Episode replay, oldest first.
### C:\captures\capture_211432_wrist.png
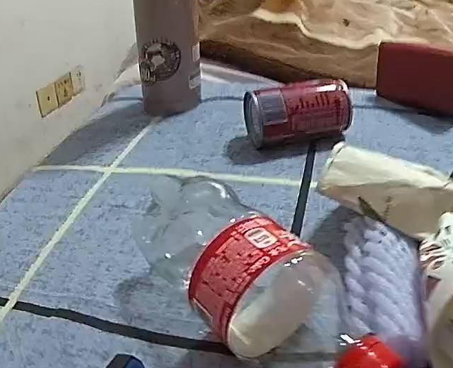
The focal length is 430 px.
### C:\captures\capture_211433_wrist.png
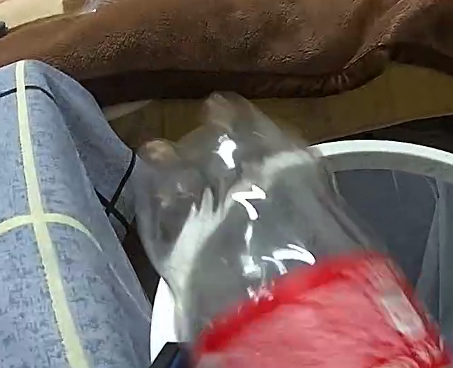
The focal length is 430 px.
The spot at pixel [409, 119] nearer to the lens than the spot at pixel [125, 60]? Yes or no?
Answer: No
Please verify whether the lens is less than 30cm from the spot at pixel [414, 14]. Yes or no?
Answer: No
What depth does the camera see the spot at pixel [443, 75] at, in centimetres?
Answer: Roughly 68.4cm
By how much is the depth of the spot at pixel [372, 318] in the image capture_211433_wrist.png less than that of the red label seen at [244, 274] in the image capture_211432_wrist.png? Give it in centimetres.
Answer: 8.5cm
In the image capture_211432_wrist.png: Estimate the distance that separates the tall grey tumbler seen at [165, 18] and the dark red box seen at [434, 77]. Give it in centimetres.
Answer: Roughly 26.8cm
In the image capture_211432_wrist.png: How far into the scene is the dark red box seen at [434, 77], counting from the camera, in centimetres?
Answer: Roughly 38.4cm
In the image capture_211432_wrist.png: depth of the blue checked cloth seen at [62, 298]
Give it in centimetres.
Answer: Roughly 23.9cm
